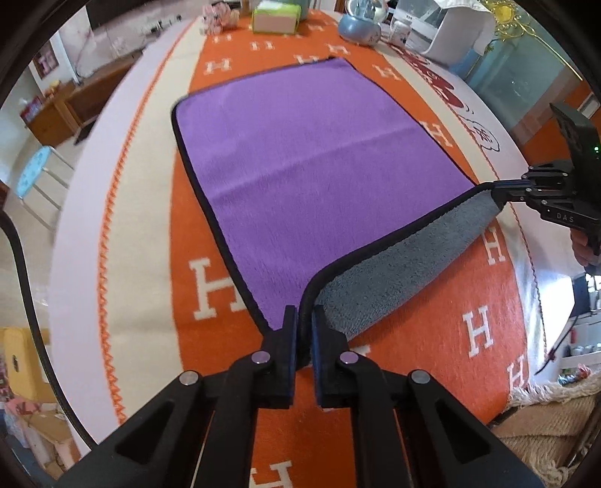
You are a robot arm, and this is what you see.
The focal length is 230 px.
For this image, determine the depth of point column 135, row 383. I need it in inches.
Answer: 5.0 inches
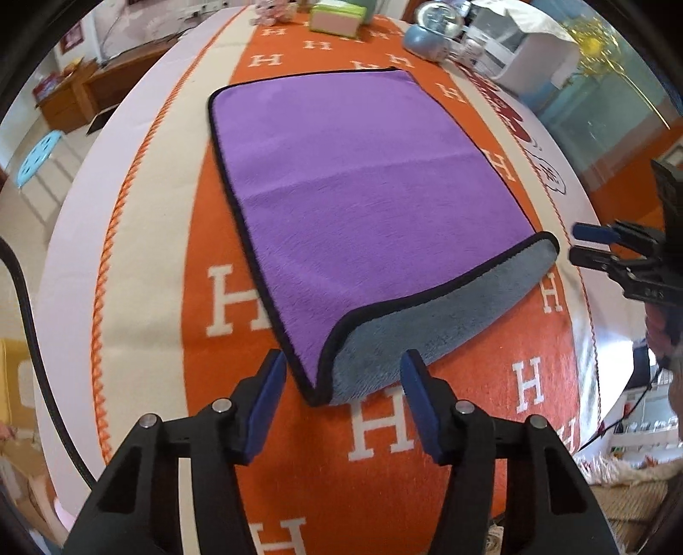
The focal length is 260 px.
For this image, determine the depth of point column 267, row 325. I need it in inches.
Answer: 6.1 inches
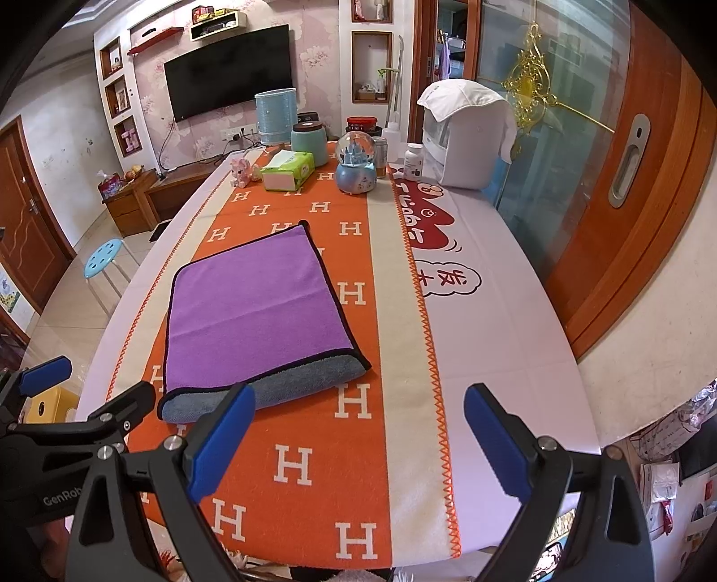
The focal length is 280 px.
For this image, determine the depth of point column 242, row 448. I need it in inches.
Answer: 10.9 inches
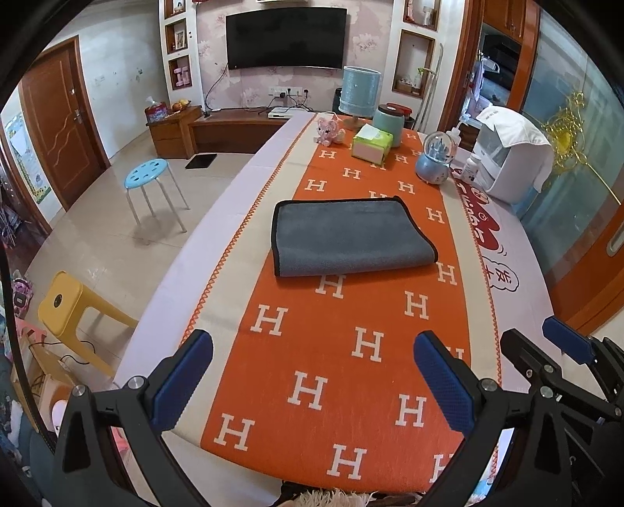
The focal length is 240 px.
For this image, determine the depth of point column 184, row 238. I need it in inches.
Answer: 56.6 inches
